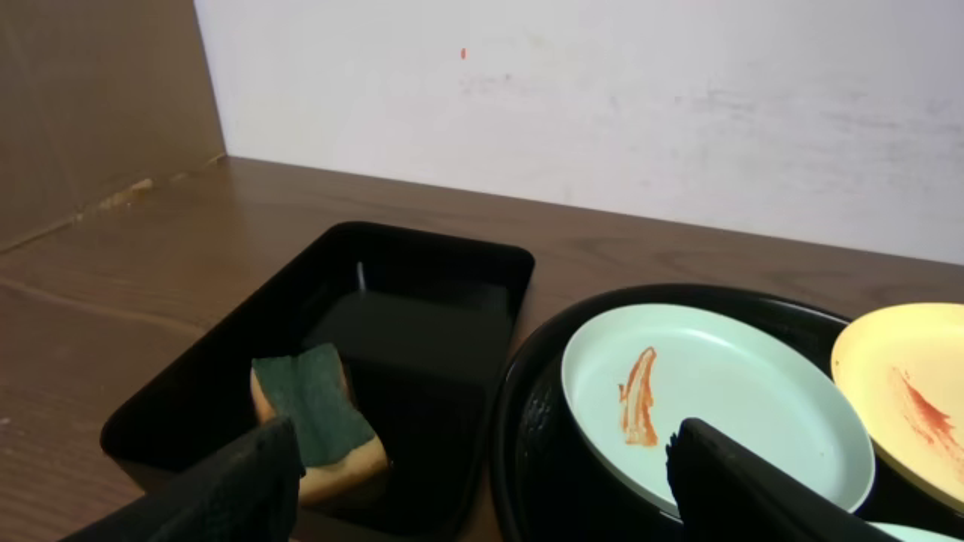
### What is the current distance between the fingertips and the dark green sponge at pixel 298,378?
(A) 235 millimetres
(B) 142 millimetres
A

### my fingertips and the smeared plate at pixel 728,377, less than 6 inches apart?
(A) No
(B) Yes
A

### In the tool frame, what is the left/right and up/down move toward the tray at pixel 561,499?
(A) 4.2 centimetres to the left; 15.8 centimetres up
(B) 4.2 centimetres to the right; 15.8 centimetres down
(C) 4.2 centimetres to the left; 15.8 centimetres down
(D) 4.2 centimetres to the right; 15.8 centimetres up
B

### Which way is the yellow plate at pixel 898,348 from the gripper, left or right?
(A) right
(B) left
A

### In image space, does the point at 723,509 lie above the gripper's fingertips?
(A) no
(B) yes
A

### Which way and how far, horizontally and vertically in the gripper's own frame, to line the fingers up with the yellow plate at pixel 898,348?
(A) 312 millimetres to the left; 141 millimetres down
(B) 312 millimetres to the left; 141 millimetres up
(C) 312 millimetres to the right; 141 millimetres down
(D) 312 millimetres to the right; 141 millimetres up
C

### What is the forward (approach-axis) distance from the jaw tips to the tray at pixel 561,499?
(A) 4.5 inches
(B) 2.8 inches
A

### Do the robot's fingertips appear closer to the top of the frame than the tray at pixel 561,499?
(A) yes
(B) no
A

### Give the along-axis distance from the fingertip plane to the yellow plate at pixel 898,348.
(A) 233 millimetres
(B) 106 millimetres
A

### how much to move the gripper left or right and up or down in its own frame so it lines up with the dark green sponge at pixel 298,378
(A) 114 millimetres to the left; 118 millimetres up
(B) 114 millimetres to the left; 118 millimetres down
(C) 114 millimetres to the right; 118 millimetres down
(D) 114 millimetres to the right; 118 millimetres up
B

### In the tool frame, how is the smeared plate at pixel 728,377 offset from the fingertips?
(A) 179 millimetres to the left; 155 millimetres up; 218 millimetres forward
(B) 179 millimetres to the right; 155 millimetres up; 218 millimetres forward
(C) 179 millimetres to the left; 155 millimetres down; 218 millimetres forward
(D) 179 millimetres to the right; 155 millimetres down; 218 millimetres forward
D

